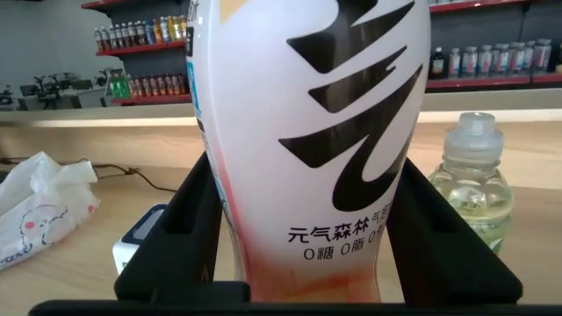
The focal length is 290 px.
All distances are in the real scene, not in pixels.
(1) What distance separates the spot at [152, 269] from the spot at [26, 52]?
Solution: 5403 mm
(2) I'd like the distance from the camera to the spot at [140, 293].
Solution: 64 mm
(3) Depth to the spot at [445, 170], please.
Solution: 240 mm
(4) So how far away from us is the spot at [37, 221] in this picture?
Solution: 507 mm
(5) How far off is the spot at [111, 265] from whoever took this picture?
Solution: 470 mm
